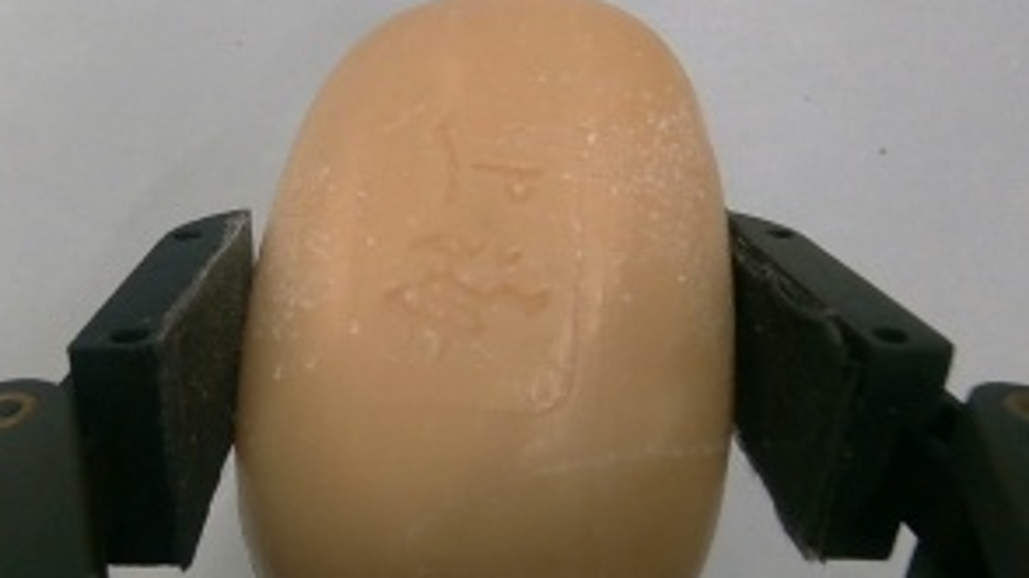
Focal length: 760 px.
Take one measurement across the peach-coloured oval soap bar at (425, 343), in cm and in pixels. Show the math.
Physical size: about 5.6 cm
Edge pixels: (246, 343), (729, 343)
Apparent size = 729 - 246 = 483 px
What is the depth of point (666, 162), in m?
0.088
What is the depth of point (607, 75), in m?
0.092
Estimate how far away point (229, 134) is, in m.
0.168
